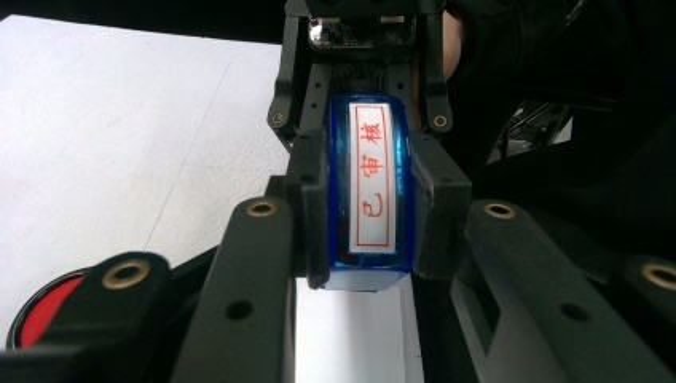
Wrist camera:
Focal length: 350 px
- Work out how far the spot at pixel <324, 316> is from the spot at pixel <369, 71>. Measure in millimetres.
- 160 mm
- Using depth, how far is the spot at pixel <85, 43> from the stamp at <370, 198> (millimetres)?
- 499 mm
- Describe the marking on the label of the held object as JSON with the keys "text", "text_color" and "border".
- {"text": "已审核", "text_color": "red", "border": "thin red rectangle"}
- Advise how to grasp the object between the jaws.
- Grip firmly by both sides
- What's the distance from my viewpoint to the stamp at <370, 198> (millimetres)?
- 103 mm
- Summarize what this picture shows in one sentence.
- A black gripper holds a blue stamp with a red-printed white label above a white surface, with a round red pad partly visible at the lower left.
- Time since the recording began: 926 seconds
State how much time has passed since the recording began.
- 926 seconds have passed since the recording began.
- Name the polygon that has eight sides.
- An octagon
